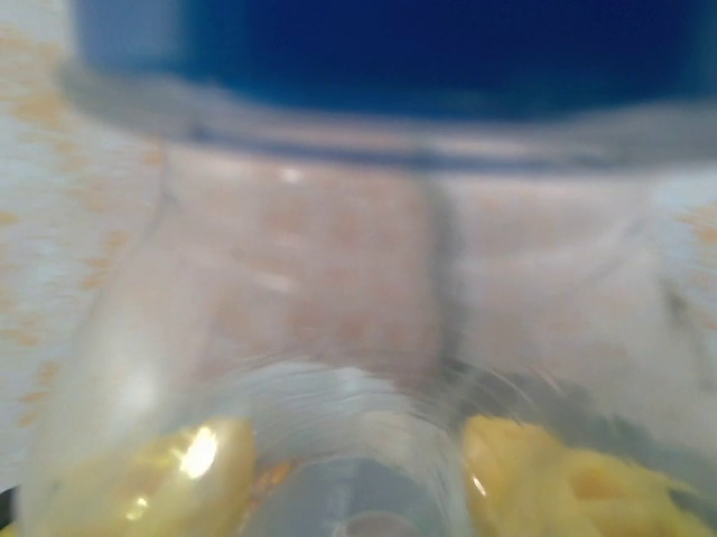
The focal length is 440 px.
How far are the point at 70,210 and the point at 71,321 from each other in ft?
0.24

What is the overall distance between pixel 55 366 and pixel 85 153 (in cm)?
14.0

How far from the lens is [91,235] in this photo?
0.28 metres

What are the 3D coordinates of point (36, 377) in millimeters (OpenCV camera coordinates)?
(-204, 70, 281)

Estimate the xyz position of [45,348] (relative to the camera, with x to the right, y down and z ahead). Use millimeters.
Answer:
(-198, 51, 281)

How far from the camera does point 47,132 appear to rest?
0.846 feet

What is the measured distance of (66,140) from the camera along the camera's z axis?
26.4cm

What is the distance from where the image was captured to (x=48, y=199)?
0.861ft

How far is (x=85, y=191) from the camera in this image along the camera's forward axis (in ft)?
0.91

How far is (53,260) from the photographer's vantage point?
0.27 m

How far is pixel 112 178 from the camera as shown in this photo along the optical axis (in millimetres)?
285

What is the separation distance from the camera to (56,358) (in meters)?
0.29

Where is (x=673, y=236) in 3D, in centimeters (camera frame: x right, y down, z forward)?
(33.8, -3.5, 45.9)

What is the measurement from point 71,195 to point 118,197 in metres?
0.03

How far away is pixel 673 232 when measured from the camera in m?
0.46
